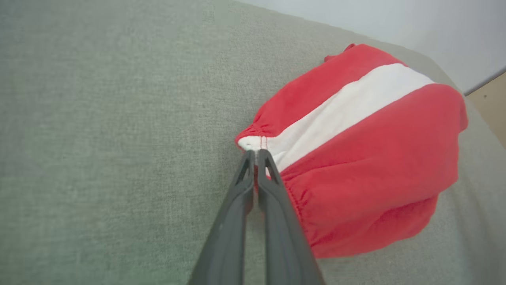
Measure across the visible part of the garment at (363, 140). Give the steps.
True size ≈ 16.6 cm
Endpoints: (313, 68), (423, 227)
Apparent size = √((423 - 313)² + (227 - 68)²) = 193 px
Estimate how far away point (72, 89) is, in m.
0.13
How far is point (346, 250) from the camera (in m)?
0.13
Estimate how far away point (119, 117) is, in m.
0.13
